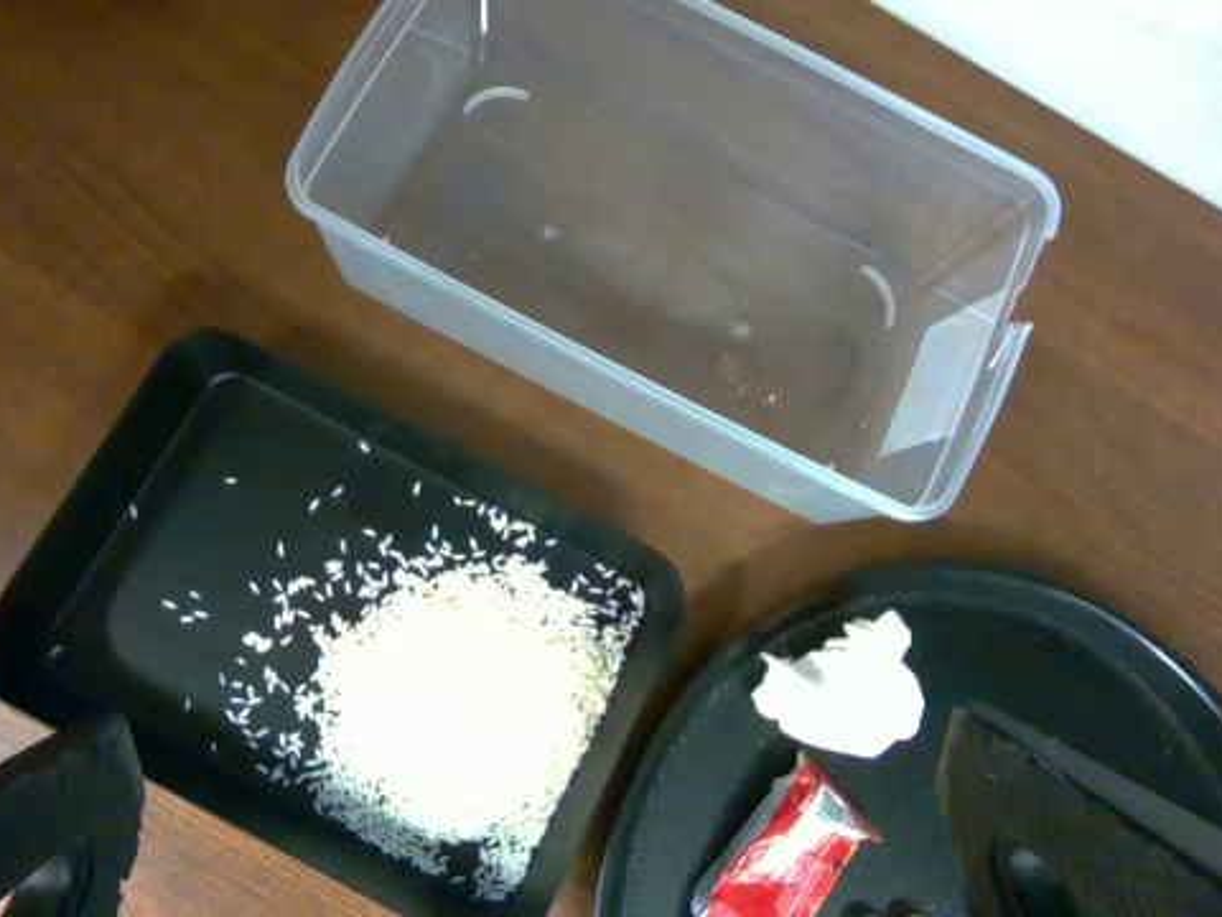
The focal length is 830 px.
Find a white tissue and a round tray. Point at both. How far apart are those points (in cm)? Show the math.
White tissue: pixel (841, 699), depth ≈ 37.9 cm
Round tray: pixel (1022, 648), depth ≈ 43.2 cm
Offset across the image ≈ 11.5 cm
Depth offset = 43.2 - 37.9 = 5.3 cm
Straight-line distance = √(offset across the image² + depth offset²) = √(11.5² + 5.3²) = 12.7 cm
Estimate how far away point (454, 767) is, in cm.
39.0
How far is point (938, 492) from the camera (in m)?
0.344
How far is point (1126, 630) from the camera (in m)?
0.423
